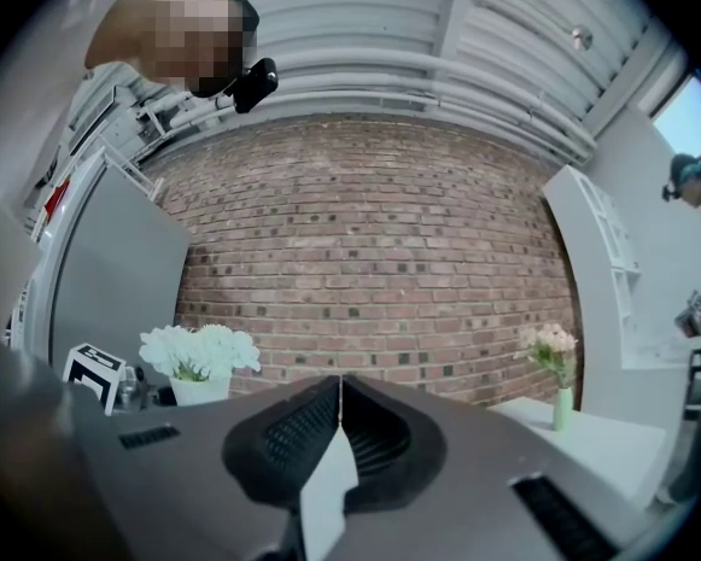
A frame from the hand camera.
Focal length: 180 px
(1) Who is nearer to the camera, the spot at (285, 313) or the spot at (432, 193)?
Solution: The spot at (285, 313)
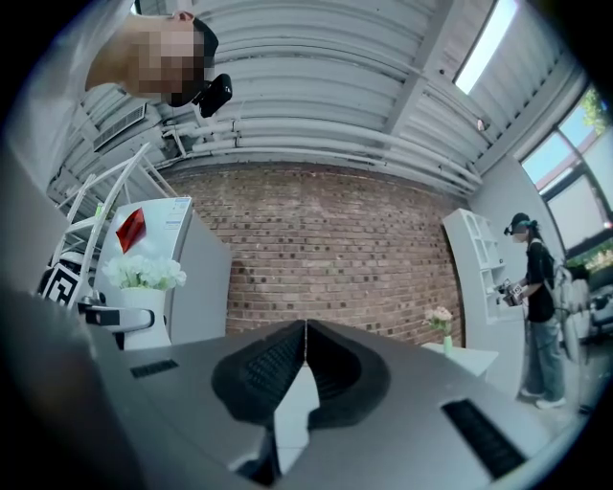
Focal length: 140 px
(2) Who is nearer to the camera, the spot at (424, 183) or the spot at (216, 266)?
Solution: The spot at (216, 266)
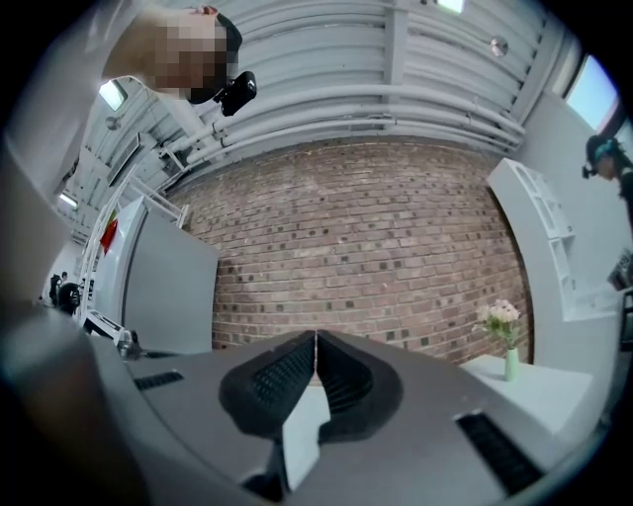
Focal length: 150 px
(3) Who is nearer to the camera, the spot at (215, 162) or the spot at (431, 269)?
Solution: The spot at (431, 269)
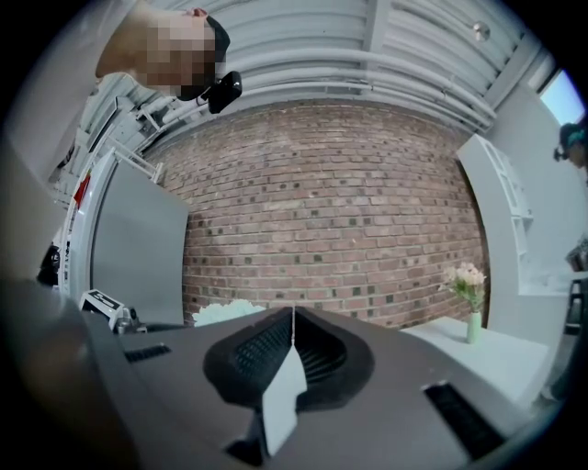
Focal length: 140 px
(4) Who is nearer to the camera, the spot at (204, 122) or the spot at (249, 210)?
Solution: The spot at (249, 210)
